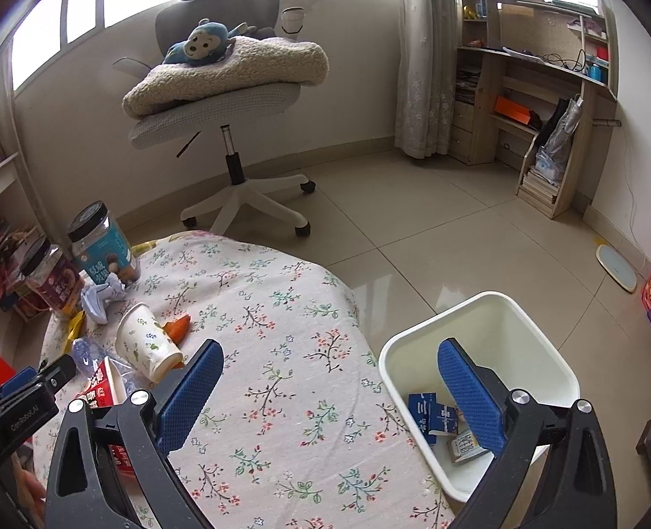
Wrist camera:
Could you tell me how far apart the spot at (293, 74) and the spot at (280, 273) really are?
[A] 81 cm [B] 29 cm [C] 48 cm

C

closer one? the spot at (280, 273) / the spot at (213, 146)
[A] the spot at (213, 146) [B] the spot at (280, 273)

B

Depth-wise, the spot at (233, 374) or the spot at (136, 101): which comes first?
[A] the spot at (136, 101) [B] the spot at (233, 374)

B

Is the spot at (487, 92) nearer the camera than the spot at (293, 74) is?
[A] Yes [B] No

B

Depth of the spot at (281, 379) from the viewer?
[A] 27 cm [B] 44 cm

A

